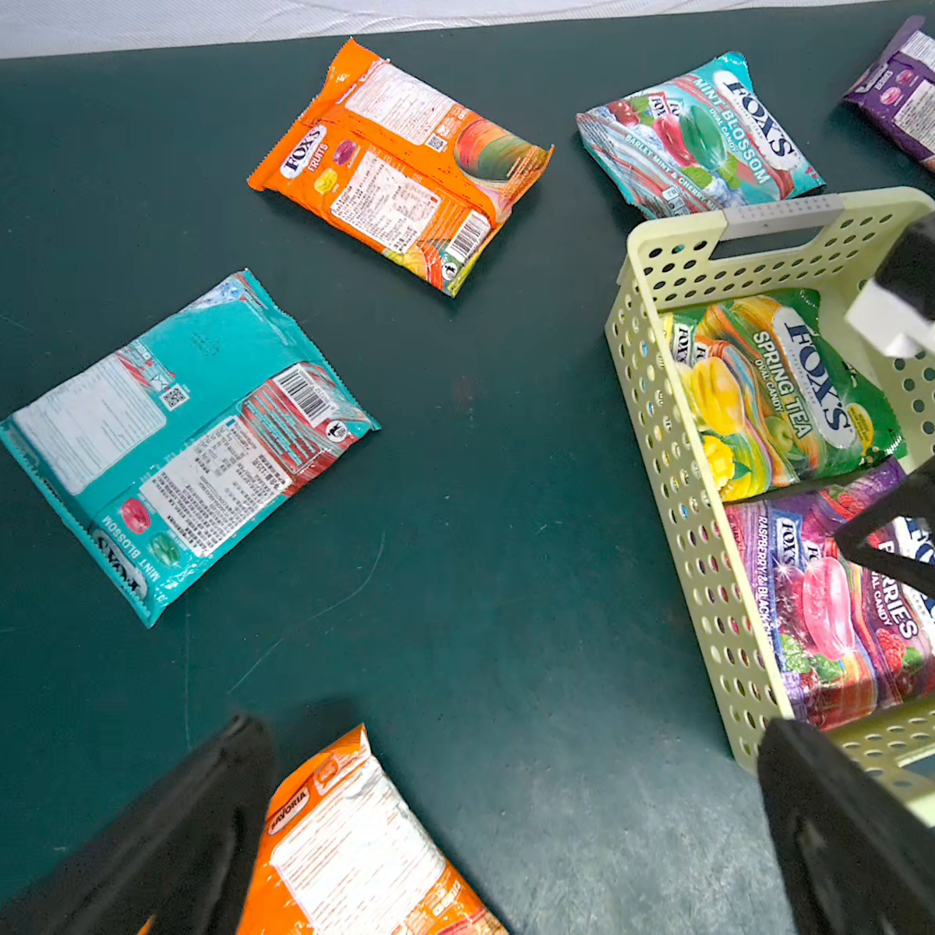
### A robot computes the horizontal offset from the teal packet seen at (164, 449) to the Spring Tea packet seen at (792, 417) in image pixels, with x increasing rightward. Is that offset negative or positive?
Positive.

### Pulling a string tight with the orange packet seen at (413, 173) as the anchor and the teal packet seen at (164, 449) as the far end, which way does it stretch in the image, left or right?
Left.

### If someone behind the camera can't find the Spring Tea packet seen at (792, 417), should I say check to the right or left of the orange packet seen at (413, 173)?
Right.

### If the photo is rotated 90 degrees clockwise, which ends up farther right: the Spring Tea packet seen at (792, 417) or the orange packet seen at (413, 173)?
The orange packet.

